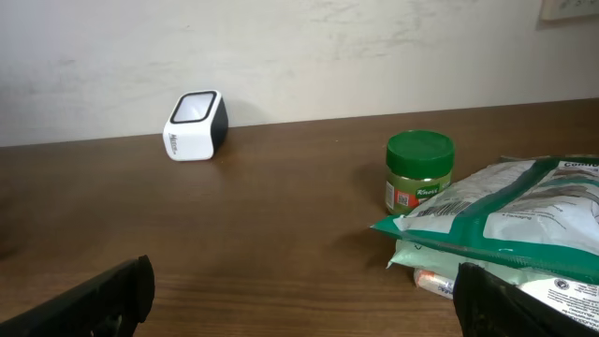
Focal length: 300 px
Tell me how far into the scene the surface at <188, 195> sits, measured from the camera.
About 44.9 centimeters
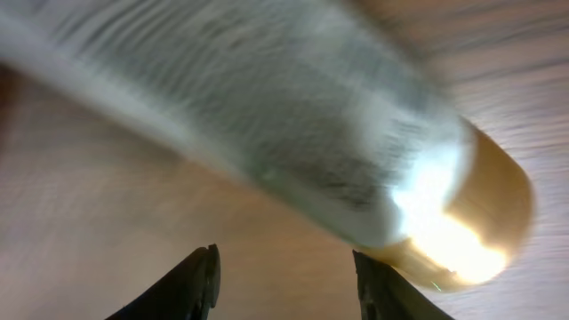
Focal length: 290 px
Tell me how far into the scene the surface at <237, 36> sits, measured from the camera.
About 9.1 centimeters
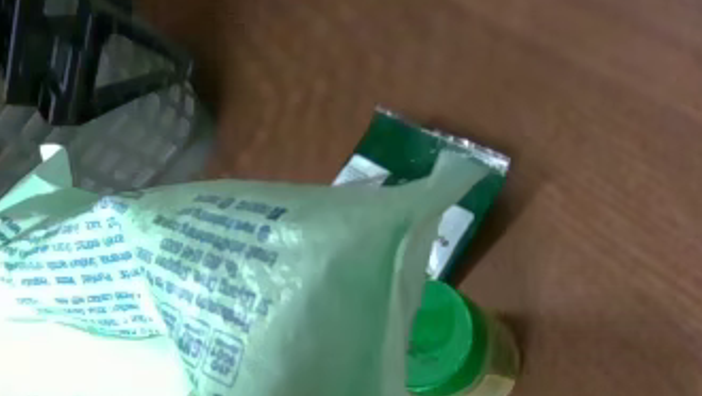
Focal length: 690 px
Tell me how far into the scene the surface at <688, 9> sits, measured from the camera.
About 49.6 centimeters
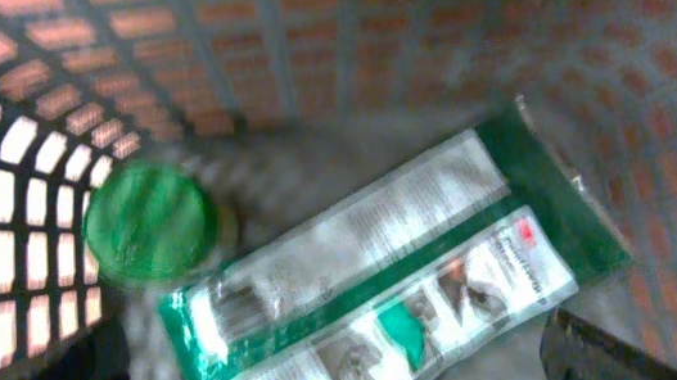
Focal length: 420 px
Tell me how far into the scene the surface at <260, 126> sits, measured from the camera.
About 29.6 centimeters
